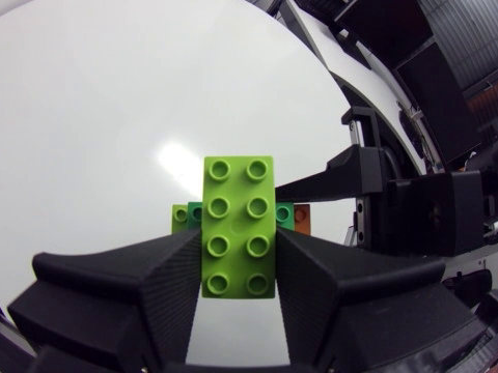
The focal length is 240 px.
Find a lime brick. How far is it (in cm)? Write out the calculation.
Position in the image: (238, 225)
Edges: (201, 227), (275, 227)
Apparent size = 275 - 201 = 74 px
Physical size: about 3.0 cm
Depth = focal length * physical size / apparent size = 240 * 3.0 / 74 = 9.7 cm
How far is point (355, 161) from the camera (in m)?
0.13
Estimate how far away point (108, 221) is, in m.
0.25
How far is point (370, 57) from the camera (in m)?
1.46
